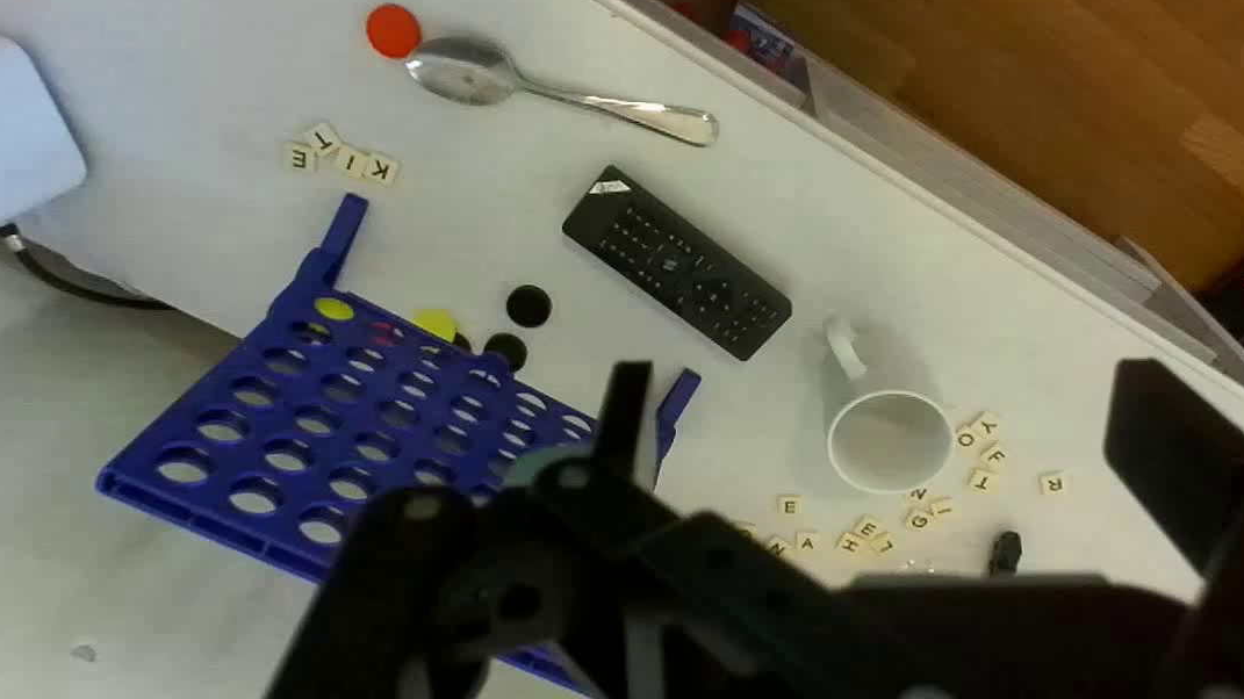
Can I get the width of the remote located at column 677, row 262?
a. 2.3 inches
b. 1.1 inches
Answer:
a. 2.3 inches
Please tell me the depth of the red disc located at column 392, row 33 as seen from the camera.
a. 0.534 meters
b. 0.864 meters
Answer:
a. 0.534 meters
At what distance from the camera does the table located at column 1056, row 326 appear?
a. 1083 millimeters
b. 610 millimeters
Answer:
b. 610 millimeters
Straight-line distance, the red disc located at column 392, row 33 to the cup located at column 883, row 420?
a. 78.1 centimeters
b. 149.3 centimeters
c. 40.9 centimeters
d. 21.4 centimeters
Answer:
c. 40.9 centimeters
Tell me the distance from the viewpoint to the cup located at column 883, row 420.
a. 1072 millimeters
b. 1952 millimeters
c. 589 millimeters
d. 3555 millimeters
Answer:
c. 589 millimeters
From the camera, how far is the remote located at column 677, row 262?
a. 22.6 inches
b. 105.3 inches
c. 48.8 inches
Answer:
a. 22.6 inches
